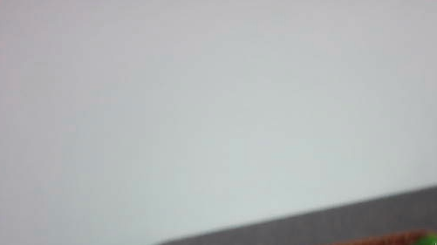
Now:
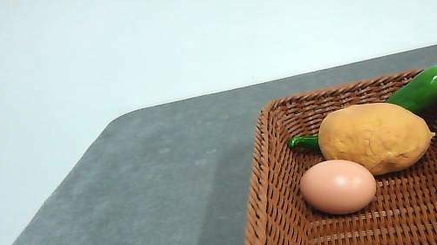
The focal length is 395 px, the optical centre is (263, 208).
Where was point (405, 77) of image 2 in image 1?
[407, 238]
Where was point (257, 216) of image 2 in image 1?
out of view
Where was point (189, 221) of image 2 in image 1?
out of view
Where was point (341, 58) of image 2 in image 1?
[348, 198]
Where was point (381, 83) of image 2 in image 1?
[386, 244]
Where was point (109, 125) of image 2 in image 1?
out of view
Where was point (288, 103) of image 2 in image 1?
out of view
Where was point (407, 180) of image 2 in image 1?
out of view
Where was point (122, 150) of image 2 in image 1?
out of view
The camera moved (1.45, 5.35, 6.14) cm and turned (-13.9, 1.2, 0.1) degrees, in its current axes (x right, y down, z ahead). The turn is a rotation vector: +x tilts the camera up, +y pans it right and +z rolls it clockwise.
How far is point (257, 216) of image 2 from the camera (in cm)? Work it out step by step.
Same point in image 1: out of view, so can't triangulate
Depth ≈ 25.7 cm
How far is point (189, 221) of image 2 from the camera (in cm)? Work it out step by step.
Same point in image 1: out of view, so can't triangulate
Depth ≈ 38.2 cm
